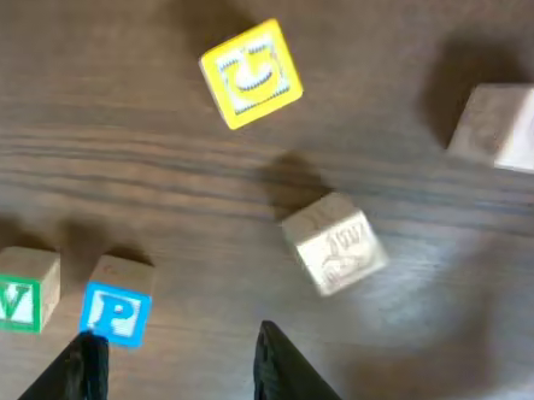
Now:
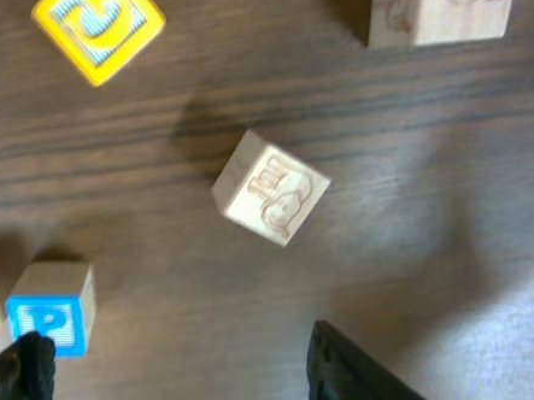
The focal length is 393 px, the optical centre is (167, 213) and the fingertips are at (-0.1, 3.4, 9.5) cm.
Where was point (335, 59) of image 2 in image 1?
[417, 154]
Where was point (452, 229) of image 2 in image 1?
[473, 320]
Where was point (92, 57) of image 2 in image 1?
[235, 105]
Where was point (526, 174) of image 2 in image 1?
out of view
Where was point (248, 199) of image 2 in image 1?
[321, 248]
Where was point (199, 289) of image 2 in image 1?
[239, 315]
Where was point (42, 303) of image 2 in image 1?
[117, 293]
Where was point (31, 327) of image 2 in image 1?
[100, 313]
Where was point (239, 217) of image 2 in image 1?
[307, 264]
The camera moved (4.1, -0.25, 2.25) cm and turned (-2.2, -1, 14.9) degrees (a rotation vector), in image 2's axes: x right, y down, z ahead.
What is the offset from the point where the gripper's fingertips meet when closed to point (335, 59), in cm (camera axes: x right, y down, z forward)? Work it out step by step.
In image 1: (417, 154)
Lens distortion: small
Without the rotation = (417, 154) rotated by (2.2, 1, -14.9) degrees = (403, 73)
Disparity in x = 403 - 335 = 68 px
Pixels from centre = 403 - 167 = 236 px
Depth = (focal length × move right - pixels from centre × move ahead) / disparity = (393 × 4.1 - 236 × 2.25) / 68 = (1611.3 - 531) / 68 = 1080.3 / 68 = 15.9 cm
Right of the camera = (x - centre x) × depth / focal length = (335 - 167) × 15.9 / 393 = 6.8 cm
Down from the camera = (y - centre y) × depth / focal length = (59 - 213) × 15.9 / 393 = -6.2 cm
From the fingertips = (right, down, depth) - fingertips = (6.8, -6.2, 15.9) - (-0.1, 3.4, 9.5) = (6.9, -9.6, 6.4) cm
Would closing now pinch that exact spot? no
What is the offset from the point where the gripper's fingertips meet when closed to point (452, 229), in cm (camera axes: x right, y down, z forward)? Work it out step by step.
In image 1: (473, 320)
Lens distortion: small
Without the rotation = (473, 320) rotated by (2.2, 1, -14.9) degrees = (498, 222)
Disparity in x = 498 - 452 = 46 px
Pixels from centre = 498 - 167 = 331 px
Depth = (focal length × move right - pixels from centre × move ahead) / disparity = (393 × 4.1 - 331 × 2.25) / 46 = (1611.3 - 744.75) / 46 = 866.55 / 46 = 18.8 cm
Right of the camera ≈ 13.8 cm
Down from the camera ≈ 0.8 cm
From the fingertips = (right, down, depth) - fingertips = (13.8, 0.8, 18.8) - (-0.1, 3.4, 9.5) = (13.9, -2.6, 9.3) cm
Would closing now pinch that exact spot? no
